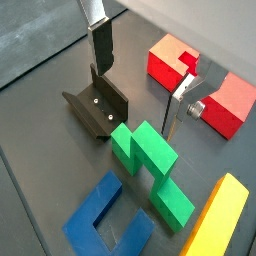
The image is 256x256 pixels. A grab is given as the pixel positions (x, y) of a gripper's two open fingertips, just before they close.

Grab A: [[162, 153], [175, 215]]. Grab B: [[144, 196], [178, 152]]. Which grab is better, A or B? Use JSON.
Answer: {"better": "B", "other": "finger_hits_object"}

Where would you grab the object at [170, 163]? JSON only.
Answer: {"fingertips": [[138, 190], [164, 134]]}

